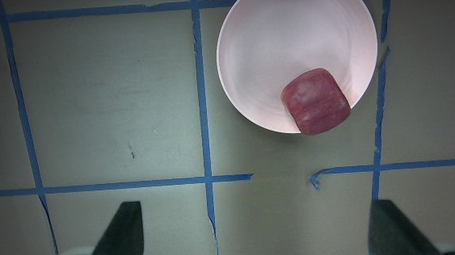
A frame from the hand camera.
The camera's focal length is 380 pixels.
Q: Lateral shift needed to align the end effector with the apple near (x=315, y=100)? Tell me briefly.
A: My estimate is 8.1 centimetres to the right.
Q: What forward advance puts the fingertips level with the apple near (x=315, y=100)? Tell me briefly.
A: Roughly 27.7 centimetres ahead of the tips.
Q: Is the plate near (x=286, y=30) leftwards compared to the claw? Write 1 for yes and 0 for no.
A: 0
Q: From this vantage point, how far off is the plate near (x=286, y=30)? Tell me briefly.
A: I'd say 47.4 centimetres.
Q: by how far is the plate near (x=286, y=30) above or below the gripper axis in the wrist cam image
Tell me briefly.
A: Offset is 8.0 centimetres up.
